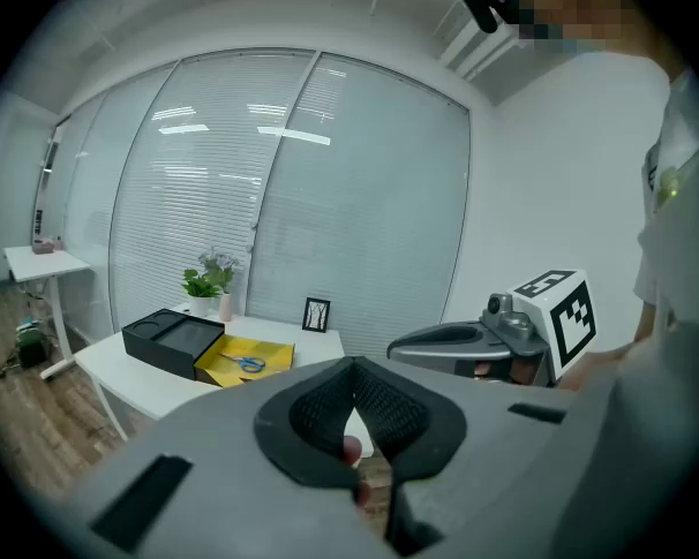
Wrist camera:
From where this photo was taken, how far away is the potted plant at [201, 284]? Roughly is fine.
About 63 centimeters.
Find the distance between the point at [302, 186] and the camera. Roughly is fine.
About 74 centimeters.
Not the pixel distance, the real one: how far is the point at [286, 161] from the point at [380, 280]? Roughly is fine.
About 75 centimeters.
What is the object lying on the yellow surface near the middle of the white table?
It is a pair of scissors with blue handles.
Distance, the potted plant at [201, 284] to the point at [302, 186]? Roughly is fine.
About 64 centimeters.
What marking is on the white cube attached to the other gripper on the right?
It has black-and-white square patterns, like fiducial markers, on its faces.
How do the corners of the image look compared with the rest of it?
The corners are dark, as the wide fisheye view fades to black there.
